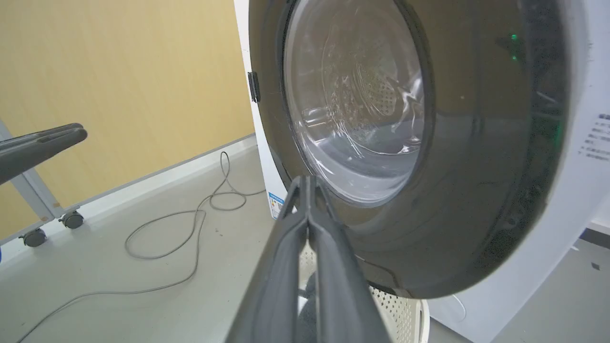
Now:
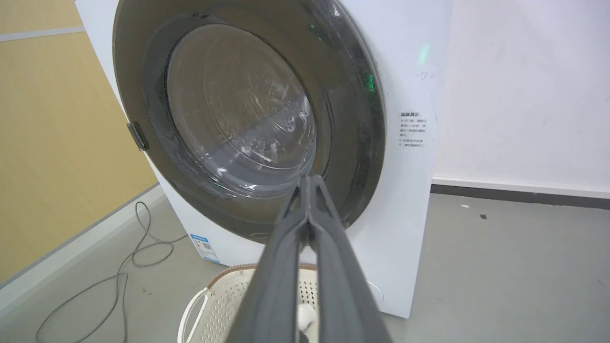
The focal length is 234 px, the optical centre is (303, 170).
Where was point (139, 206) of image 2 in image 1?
[223, 155]
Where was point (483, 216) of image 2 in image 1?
[596, 266]
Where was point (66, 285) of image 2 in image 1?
[154, 206]
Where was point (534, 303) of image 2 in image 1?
out of view
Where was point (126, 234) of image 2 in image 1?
[207, 176]
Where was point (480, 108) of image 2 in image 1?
out of view
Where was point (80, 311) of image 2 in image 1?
[162, 232]
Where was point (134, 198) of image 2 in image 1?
[220, 147]
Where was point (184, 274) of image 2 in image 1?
[253, 227]
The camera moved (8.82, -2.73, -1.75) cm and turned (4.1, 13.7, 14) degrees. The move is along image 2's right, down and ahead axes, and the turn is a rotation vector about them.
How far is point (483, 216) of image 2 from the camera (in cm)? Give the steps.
Same point in image 1: (596, 266)
Lens distortion: too large to triangulate
Depth by eye ~ 74.7 cm
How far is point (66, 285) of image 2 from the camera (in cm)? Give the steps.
Same point in image 1: (154, 206)
Lens distortion: too large to triangulate
Depth by eye ~ 76.7 cm
